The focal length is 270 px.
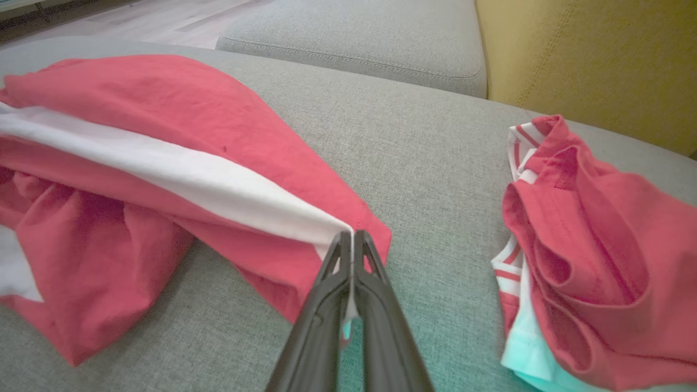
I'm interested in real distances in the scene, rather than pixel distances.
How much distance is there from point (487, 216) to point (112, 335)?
207 millimetres

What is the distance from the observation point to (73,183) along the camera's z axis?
122mm

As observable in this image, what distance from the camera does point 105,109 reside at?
5.13 inches

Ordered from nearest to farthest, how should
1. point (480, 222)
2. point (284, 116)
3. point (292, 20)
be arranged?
1. point (480, 222)
2. point (284, 116)
3. point (292, 20)

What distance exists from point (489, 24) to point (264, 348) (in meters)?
0.868

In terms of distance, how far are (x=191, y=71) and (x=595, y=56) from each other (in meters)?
0.475

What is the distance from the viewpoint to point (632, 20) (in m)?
0.297

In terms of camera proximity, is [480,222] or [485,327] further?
[480,222]

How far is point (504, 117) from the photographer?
28.2cm

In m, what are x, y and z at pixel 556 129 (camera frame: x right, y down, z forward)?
(0.137, -0.058, 0.174)

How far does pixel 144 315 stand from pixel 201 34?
1898 mm

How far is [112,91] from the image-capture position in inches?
5.50

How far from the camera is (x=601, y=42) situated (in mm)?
325

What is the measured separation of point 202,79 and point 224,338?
155mm

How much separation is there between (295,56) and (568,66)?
437 millimetres

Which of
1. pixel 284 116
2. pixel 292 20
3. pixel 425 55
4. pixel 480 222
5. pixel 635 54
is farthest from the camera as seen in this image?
pixel 292 20

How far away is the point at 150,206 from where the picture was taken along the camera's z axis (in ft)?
0.397

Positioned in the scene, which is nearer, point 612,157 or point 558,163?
point 558,163

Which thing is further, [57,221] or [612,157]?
[612,157]

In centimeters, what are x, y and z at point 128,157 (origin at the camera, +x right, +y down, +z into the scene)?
(-9.9, -2.7, 11.8)

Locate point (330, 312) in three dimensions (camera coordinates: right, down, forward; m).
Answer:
(-0.005, 0.025, 0.070)

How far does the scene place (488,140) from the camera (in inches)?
9.30

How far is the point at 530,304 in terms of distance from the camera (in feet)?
0.396
